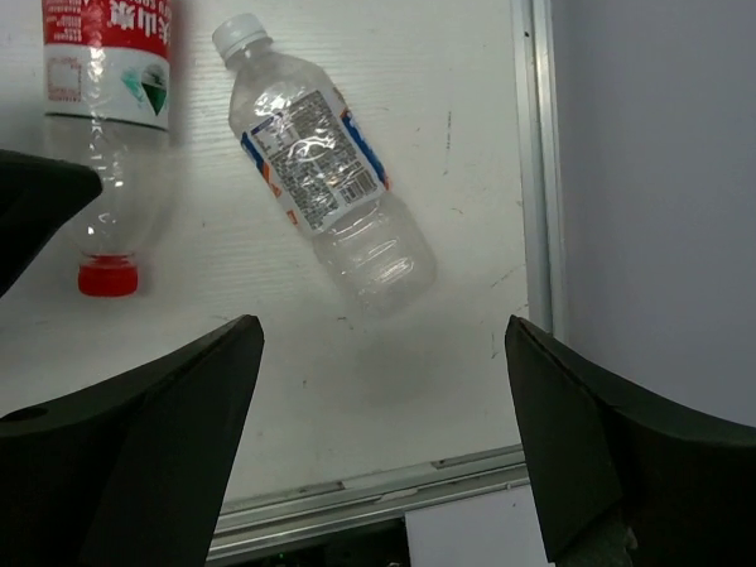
Input: Would sliding the red cap at x=110, y=275 a little rightward in the image bring it nearer to the white cap at x=242, y=29?
Output: yes
Input: To put a marker next to the red cap at x=110, y=275 on the side farthest from the white cap at x=242, y=29, should it go on the left or right of the red cap at x=110, y=275 in the photo?
Output: left
